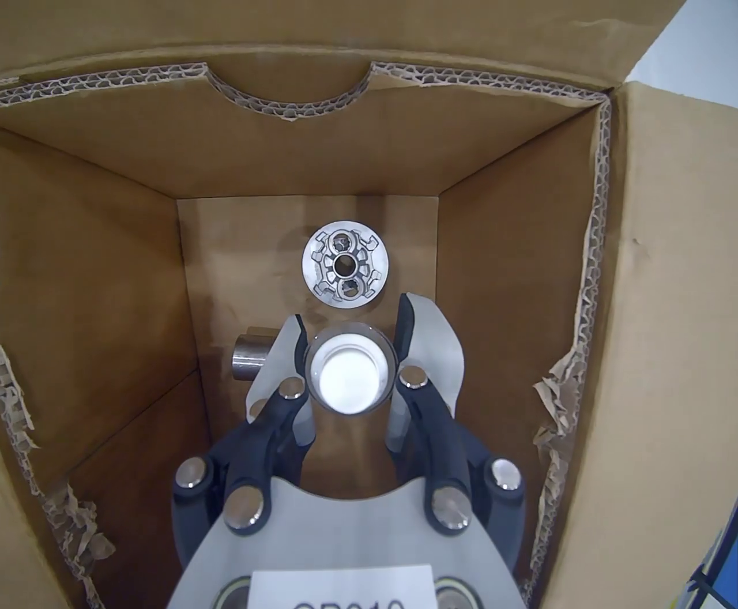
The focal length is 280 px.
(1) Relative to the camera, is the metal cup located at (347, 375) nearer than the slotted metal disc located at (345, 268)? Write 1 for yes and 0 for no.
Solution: 1
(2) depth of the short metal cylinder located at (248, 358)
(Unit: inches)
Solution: approximately 8.9 in
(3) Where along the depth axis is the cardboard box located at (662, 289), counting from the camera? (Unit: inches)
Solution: approximately 4.1 in
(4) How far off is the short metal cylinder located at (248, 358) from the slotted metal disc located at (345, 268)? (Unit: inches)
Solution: approximately 4.3 in
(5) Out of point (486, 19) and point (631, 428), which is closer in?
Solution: point (486, 19)
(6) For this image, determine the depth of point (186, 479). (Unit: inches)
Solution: approximately 2.7 in
